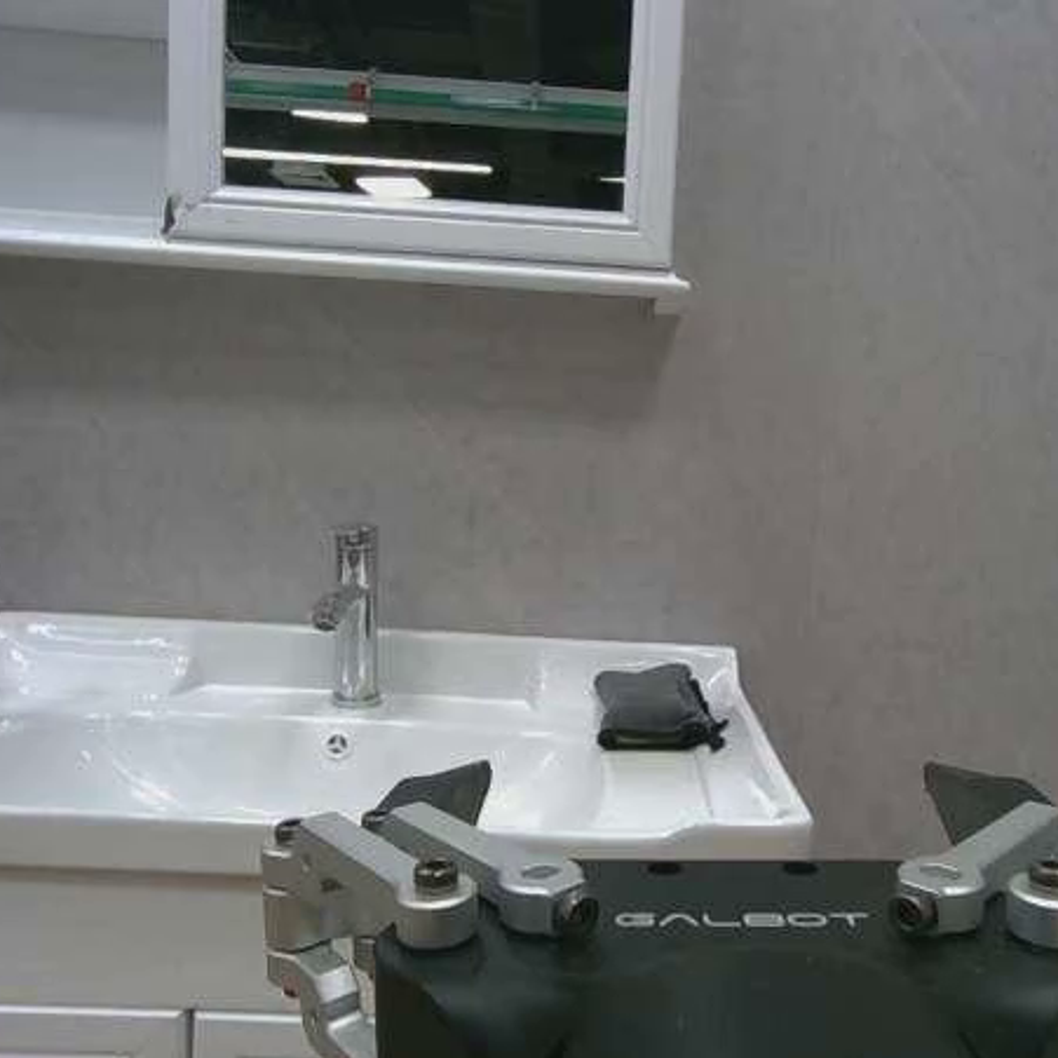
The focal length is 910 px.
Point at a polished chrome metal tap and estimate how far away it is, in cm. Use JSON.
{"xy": [343, 611], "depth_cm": 86.0}
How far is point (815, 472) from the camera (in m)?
1.015
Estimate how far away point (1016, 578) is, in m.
1.033
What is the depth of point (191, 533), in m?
0.993
